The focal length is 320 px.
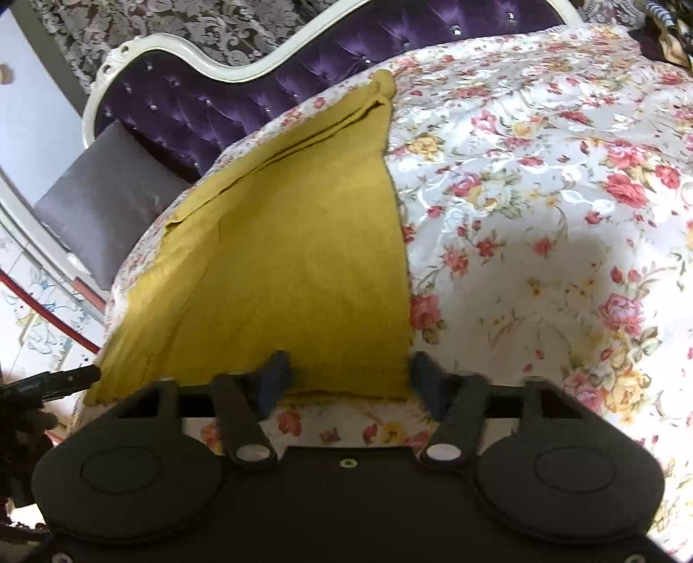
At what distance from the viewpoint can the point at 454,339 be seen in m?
0.15

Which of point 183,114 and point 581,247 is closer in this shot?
point 581,247

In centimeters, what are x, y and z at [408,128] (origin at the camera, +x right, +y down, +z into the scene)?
(5.5, -14.8, 27.7)

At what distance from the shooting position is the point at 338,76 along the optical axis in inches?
21.98

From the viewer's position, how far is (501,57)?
1.097 feet

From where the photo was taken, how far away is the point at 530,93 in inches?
8.27

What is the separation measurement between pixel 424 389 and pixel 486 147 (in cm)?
18.5

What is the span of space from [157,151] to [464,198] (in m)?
0.95

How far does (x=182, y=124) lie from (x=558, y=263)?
37.97 inches

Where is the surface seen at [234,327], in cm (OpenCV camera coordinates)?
(-7.7, 2.8, 20.4)

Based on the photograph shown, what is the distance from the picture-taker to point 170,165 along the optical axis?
816 millimetres

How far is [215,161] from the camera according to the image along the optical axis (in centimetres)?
83.0

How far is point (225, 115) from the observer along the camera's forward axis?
730 millimetres

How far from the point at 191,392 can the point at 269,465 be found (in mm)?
43

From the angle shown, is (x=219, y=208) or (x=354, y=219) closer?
(x=354, y=219)

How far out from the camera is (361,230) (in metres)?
0.21

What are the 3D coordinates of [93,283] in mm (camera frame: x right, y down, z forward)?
(-868, -8, 836)

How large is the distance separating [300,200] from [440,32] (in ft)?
1.44

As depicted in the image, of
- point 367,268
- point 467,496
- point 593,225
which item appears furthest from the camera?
point 367,268

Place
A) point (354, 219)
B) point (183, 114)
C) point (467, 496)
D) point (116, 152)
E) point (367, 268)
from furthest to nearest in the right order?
point (183, 114), point (116, 152), point (354, 219), point (367, 268), point (467, 496)

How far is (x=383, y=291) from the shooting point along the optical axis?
6.89 inches

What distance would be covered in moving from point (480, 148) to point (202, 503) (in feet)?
0.81
